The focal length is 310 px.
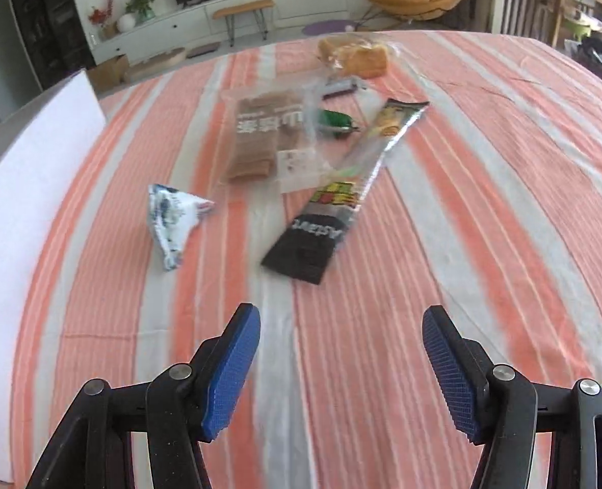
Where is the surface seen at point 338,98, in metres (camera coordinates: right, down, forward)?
(0.039, -0.160, 0.316)

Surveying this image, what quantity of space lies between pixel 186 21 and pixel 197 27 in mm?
123

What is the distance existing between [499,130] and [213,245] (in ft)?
0.921

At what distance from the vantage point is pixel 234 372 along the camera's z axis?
92 mm

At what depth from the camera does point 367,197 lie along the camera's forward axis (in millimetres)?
220

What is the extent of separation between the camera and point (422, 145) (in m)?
0.248

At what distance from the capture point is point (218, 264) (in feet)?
0.674

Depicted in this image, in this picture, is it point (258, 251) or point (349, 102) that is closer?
point (258, 251)

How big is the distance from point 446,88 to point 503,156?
0.132 meters

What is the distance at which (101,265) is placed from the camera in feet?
0.731

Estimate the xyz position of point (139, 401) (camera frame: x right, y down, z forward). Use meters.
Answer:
(-0.045, 0.043, 0.070)

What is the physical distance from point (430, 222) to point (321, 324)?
10.0 centimetres

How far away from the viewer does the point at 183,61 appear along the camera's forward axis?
2.090 metres

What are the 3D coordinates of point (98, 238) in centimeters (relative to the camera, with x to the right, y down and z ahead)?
(-18.4, -0.3, 24.2)

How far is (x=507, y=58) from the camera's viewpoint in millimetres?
364

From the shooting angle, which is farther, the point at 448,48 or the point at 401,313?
the point at 448,48

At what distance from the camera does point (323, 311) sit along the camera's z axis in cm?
17.4

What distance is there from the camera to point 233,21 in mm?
2090

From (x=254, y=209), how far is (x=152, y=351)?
0.124m

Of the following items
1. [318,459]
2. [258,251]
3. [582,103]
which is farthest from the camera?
[582,103]

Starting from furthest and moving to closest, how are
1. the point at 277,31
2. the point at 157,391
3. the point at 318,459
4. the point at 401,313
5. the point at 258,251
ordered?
the point at 277,31 → the point at 258,251 → the point at 401,313 → the point at 318,459 → the point at 157,391

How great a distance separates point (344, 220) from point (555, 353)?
0.505 ft

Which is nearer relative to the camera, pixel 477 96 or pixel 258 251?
pixel 258 251
